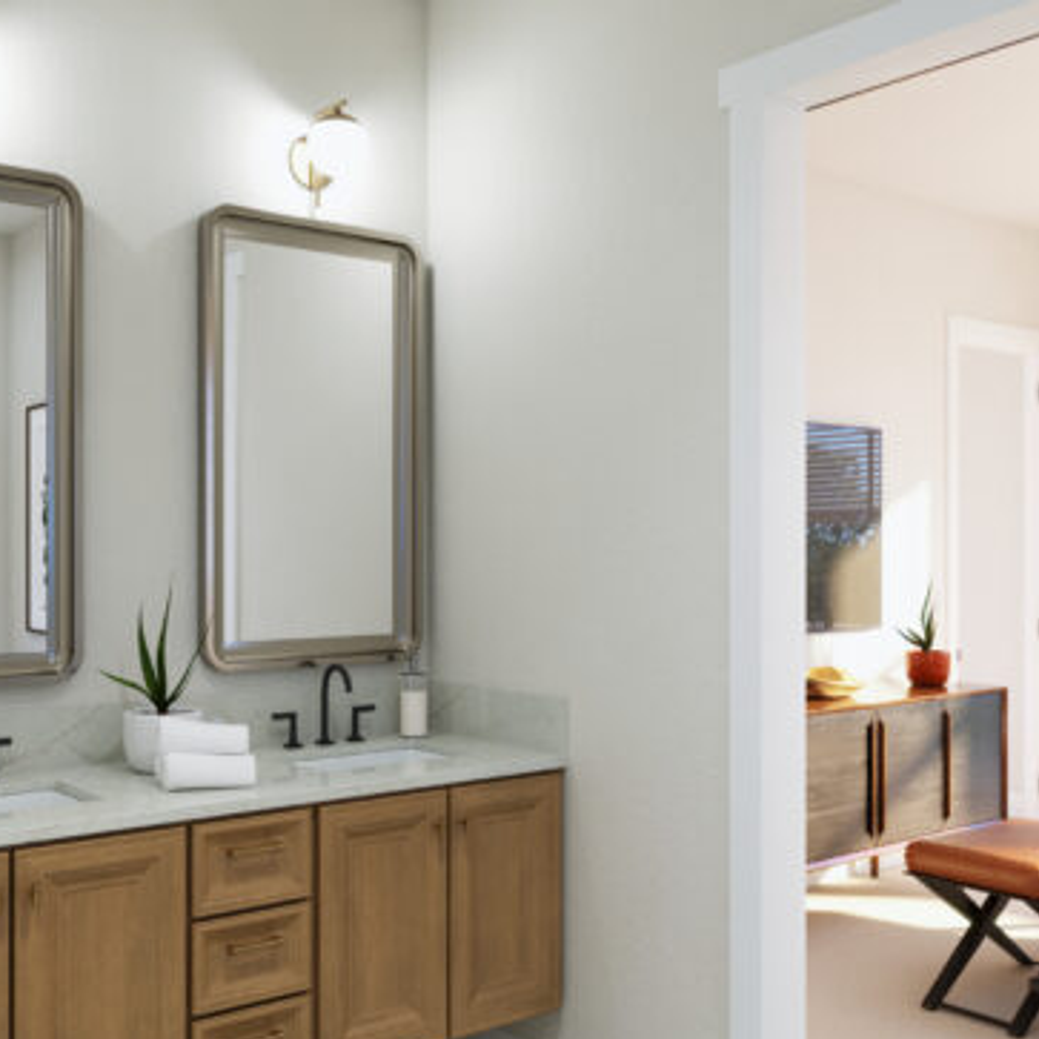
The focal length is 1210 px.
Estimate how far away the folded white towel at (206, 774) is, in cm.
247.5
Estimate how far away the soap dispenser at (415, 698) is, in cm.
320.3
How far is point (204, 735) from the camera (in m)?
2.574
